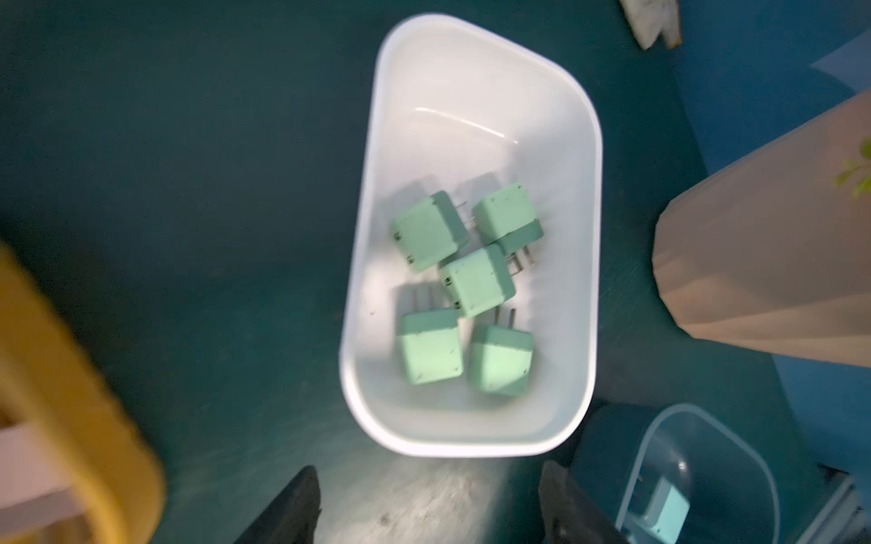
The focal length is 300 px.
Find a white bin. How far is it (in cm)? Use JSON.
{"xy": [472, 70], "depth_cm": 21.4}
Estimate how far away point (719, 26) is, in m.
0.316
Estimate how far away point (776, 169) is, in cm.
22.0
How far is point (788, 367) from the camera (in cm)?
35.7
